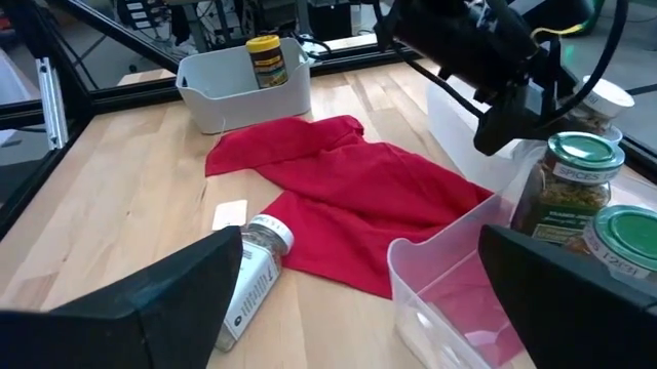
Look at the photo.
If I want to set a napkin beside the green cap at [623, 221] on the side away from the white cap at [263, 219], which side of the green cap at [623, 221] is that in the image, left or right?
right
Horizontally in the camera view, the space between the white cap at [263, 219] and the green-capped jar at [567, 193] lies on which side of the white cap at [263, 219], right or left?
right
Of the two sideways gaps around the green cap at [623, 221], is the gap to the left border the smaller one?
no
